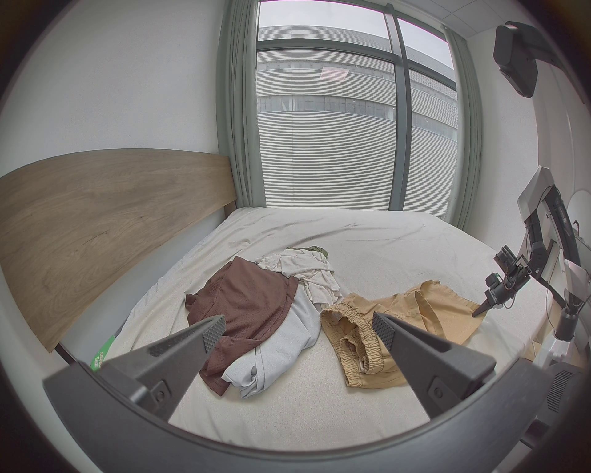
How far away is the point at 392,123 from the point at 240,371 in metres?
2.01

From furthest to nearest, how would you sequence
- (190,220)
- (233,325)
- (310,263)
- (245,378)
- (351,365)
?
(190,220), (310,263), (233,325), (351,365), (245,378)

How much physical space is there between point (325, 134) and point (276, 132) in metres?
0.44

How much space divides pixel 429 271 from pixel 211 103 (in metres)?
1.76

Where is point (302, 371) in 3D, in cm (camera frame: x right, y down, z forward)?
(1.5, 26.9, 25.9)

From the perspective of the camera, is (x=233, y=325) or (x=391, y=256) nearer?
(x=233, y=325)

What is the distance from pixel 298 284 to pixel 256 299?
0.14 meters

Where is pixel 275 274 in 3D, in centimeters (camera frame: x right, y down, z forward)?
(-6.4, 11.8, 49.7)

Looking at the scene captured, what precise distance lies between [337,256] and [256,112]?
1.28 metres

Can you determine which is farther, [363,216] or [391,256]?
[363,216]

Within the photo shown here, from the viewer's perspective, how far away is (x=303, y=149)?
1.35m

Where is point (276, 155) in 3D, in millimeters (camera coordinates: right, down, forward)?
(-175, -742, 1364)

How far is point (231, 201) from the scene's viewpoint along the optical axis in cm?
127.4

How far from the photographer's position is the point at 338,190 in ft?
4.88

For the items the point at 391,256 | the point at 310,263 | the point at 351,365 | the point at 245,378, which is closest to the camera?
the point at 245,378

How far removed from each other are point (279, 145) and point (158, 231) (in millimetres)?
1217

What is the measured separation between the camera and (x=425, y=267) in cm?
55.3

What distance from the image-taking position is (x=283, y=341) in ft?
0.95

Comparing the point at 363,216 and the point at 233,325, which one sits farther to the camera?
the point at 363,216

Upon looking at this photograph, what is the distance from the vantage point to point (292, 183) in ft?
4.77

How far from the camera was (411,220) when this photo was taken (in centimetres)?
114.1

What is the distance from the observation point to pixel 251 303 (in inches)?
14.64

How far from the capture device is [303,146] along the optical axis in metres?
1.34
